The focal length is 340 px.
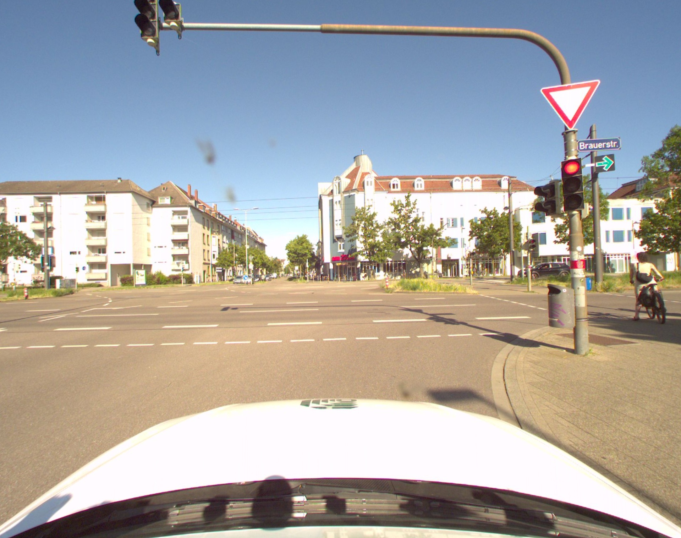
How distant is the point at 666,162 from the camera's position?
1815cm

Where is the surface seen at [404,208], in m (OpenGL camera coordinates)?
(9.22, 8.68, -50.38)

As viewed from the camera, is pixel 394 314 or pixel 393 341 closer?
pixel 393 341

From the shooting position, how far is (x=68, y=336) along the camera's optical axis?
8224 mm

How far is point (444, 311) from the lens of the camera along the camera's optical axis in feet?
38.5

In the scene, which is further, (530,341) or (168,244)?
(168,244)

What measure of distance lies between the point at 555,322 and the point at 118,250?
60.8m

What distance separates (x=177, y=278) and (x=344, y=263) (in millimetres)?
27747

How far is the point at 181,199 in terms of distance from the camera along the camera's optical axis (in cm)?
6118

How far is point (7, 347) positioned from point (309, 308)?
8.69 metres

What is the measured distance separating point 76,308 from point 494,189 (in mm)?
57392

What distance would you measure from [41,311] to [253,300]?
9534 millimetres

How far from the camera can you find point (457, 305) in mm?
13221

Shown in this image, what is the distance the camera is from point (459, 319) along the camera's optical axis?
32.3 feet

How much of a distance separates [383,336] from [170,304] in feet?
42.8

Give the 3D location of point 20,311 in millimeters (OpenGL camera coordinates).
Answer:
(-14982, -1949, -15401)

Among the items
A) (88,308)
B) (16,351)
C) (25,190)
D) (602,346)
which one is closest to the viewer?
(602,346)

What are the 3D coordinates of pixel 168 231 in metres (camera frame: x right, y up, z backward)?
(-30.89, 6.65, -59.99)

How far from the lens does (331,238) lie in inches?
2210

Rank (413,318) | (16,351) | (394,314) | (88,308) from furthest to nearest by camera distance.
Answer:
(88,308), (394,314), (413,318), (16,351)

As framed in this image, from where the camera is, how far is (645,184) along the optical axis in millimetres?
18869

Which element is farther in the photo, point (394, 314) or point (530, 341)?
point (394, 314)

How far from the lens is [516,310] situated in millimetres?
11631
